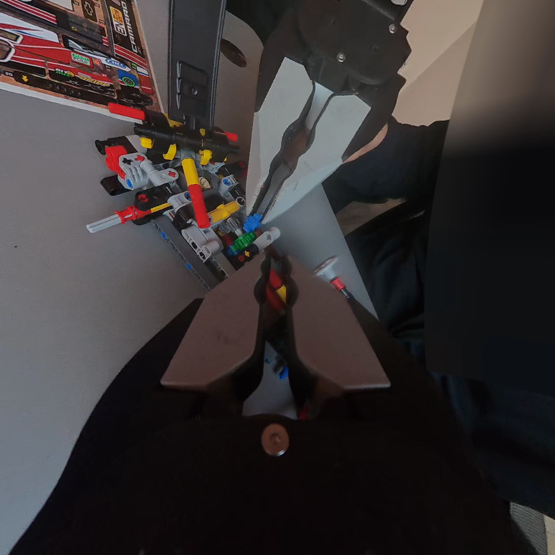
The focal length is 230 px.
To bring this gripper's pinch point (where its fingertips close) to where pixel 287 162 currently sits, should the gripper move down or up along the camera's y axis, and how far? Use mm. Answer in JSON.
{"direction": "up", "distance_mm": 90}

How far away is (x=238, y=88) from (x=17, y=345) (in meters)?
0.284

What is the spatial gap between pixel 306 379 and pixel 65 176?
167 millimetres

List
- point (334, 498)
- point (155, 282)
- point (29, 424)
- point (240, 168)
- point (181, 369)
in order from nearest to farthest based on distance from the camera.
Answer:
point (334, 498)
point (181, 369)
point (29, 424)
point (155, 282)
point (240, 168)

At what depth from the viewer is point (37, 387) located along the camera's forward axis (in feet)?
0.325

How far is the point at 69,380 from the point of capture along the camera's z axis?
10.5cm

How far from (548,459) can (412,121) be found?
269.3cm

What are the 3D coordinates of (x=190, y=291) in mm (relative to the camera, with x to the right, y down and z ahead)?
(-56, 9, 150)

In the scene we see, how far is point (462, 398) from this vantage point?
238mm

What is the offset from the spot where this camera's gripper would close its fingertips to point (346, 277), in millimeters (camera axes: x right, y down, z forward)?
(74, 15, 97)

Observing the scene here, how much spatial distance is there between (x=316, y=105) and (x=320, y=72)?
17 mm

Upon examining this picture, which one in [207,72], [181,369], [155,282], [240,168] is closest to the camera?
[181,369]

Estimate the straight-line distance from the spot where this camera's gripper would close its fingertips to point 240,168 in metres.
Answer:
0.071

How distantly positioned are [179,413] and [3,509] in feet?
0.310

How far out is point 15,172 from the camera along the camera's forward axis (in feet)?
0.390

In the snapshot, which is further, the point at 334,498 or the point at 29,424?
the point at 29,424

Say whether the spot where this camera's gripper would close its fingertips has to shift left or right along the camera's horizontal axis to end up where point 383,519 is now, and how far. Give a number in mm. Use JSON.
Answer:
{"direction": "right", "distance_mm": 19}

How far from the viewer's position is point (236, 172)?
16.6 centimetres

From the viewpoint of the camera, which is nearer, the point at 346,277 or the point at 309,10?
the point at 309,10

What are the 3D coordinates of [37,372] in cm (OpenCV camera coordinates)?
(-10.4, 4.1, 10.1)

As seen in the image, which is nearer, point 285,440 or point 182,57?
point 285,440

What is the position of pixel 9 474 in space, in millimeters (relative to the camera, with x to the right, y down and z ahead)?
(-101, 74, 88)

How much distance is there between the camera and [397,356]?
7.2 centimetres

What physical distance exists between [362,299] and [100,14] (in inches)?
13.01

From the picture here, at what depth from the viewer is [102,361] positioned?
0.374 ft

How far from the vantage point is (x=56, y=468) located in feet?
0.311

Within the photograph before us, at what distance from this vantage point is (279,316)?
146 millimetres
